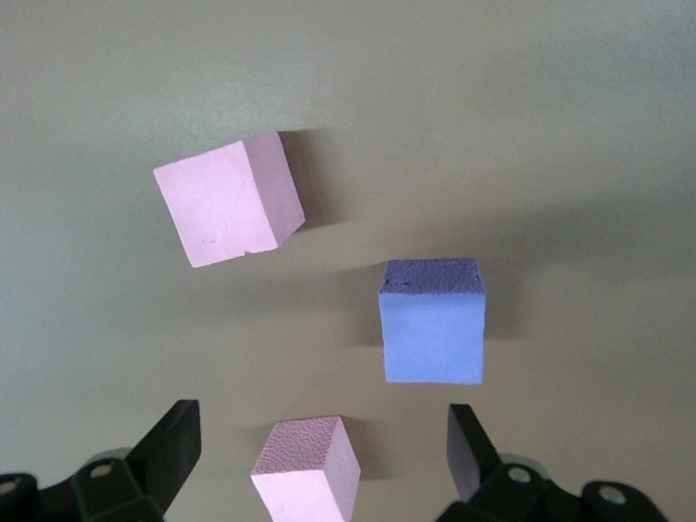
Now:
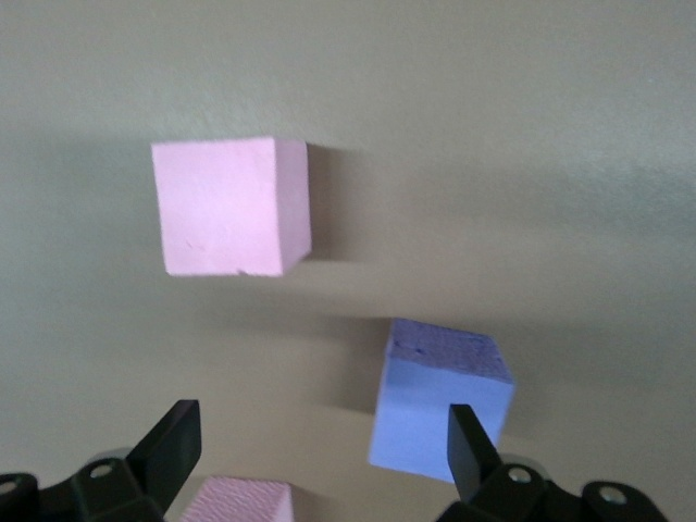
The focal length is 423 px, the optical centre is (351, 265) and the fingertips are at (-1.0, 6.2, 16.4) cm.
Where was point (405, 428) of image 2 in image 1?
[408, 348]
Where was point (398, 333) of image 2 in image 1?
[390, 273]
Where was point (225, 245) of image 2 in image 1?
[229, 234]
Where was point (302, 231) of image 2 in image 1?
[292, 206]
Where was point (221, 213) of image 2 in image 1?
[219, 210]
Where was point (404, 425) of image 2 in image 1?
[406, 346]
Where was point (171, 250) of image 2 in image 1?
[190, 249]
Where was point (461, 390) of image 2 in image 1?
[444, 307]
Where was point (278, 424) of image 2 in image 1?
[318, 369]
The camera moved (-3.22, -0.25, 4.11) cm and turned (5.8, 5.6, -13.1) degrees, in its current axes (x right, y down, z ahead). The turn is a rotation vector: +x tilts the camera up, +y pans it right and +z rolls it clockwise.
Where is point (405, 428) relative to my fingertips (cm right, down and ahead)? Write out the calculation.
Match in image 1: (408, 348)
Lens distortion: small
Without the rotation = (408, 348) rotated by (-5.8, -5.6, 13.1) degrees = (342, 399)
Disparity in x = 342 − 405 = -63 px
Pixels from centre = 342 − 351 = -9 px
Depth = (focal length × move right − pixels from centre × move ahead) ÷ disparity = (423 × (-3.22) − (-9) × 4.11) ÷ (-63) = (-1362.06 − (-36.99)) ÷ (-63) = -1325.07 ÷ (-63) = 21.0 cm
Right of the camera = (x − centre x) × depth ÷ focal length = (405 − 351) × 21.0 ÷ 423 = 2.7 cm
Down from the camera = (y − centre y) × depth ÷ focal length = (428 − 265) × 21.0 ÷ 423 = 8.1 cm
Offset = (right, down, depth) − fingertips = (2.7, 8.1, 21.0) − (-1.0, 6.2, 16.4) = (3.7, 1.9, 4.6) cm
Between the fingers? no
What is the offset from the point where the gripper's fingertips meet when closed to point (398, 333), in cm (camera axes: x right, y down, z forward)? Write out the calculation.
Match in image 1: (390, 273)
Lens distortion: small
Without the rotation = (390, 273) rotated by (-5.8, -5.6, 13.1) degrees = (341, 320)
Disparity in x = 341 − 398 = -57 px
Pixels from centre = 341 − 351 = -10 px
Depth = (focal length × move right − pixels from centre × move ahead) ÷ disparity = (423 × (-3.22) − (-10) × 4.11) ÷ (-57) = (-1362.06 − (-41.1)) ÷ (-57) = -1320.96 ÷ (-57) = 23.2 cm
Right of the camera = (x − centre x) × depth ÷ focal length = (398 − 351) × 23.2 ÷ 423 = 2.6 cm
Down from the camera = (y − centre y) × depth ÷ focal length = (333 − 265) × 23.2 ÷ 423 = 3.7 cm
Offset = (right, down, depth) − fingertips = (2.6, 3.7, 23.2) − (-1.0, 6.2, 16.4) = (3.6, -2.5, 6.8) cm
Between the fingers? no
